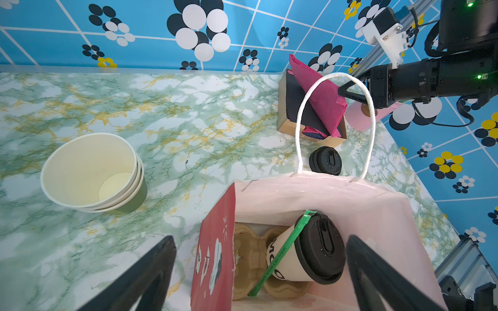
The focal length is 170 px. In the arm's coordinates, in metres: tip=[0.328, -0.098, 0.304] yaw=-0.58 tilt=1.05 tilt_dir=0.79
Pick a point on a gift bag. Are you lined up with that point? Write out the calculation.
Gift bag: at (369, 211)
Spot straight below the gripper: (206, 255)
Error right in the image: about 0.186 m
Error up in the image: about 0.043 m
Image right, in the arm's axes = (cos(yaw), sin(yaw)) = (cos(-0.58), sin(-0.58)) = (0.836, -0.548)
Image up, in the arm's axes = (-sin(yaw), cos(yaw)) = (0.548, 0.836)
Move = error right * image right + error up * image up = 0.186 * (0.836, -0.548) + 0.043 * (0.548, 0.836) = (0.179, -0.066) m
Goal = tip + move = (0.328, -0.098) + (0.179, -0.066) = (0.507, -0.164) m
Length of the move = sqrt(0.179^2 + (-0.066)^2) = 0.191 m
Lined up (within 0.02 m)? 0.191 >= 0.02, so no
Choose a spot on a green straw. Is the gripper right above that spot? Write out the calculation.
Green straw: at (305, 219)
Spot straight below the gripper: (206, 255)
Error right in the image: about 0.094 m
Error up in the image: about 0.032 m
Image right, in the arm's axes = (cos(yaw), sin(yaw)) = (cos(-0.58), sin(-0.58)) = (0.836, -0.548)
Image up, in the arm's axes = (-sin(yaw), cos(yaw)) = (0.548, 0.836)
Move = error right * image right + error up * image up = 0.094 * (0.836, -0.548) + 0.032 * (0.548, 0.836) = (0.096, -0.025) m
Goal = tip + move = (0.328, -0.098) + (0.096, -0.025) = (0.424, -0.123) m
Length of the move = sqrt(0.096^2 + (-0.025)^2) = 0.099 m
Lined up (within 0.02 m)? 0.099 >= 0.02, so no
